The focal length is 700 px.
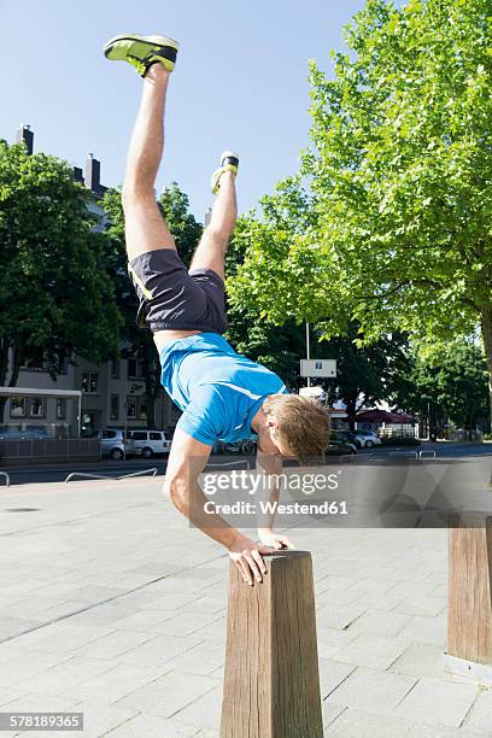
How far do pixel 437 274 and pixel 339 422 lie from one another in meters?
41.2

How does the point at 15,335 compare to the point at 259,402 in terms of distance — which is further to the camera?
the point at 15,335

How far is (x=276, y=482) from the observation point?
3.08 m

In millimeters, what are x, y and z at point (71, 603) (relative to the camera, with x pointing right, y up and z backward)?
(-1536, -2068, -6176)

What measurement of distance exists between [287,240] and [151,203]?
14.3m

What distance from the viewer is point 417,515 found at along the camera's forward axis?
12.0 m

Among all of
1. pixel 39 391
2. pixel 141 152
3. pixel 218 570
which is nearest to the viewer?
pixel 141 152

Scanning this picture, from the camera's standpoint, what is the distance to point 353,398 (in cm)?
5203

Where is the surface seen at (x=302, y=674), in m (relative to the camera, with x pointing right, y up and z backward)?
(0.24, -1.33, -3.04)

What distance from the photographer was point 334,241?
15.1 metres

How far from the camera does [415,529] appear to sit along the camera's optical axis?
1095cm

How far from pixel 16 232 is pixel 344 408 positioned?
37.3 meters

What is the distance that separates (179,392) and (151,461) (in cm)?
3205

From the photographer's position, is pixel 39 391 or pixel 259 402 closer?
pixel 259 402

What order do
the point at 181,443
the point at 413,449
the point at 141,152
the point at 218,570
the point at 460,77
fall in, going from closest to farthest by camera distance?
1. the point at 181,443
2. the point at 141,152
3. the point at 218,570
4. the point at 460,77
5. the point at 413,449

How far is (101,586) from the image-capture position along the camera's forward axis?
680cm

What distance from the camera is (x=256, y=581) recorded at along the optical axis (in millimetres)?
2949

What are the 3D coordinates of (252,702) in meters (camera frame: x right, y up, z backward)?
(0.03, -1.41, -2.96)

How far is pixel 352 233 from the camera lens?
1484 cm

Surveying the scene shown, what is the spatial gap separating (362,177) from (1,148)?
70.8 feet

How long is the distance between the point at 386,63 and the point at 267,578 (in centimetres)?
1651

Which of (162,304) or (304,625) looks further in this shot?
(162,304)

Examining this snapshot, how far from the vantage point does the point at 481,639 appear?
4445 millimetres
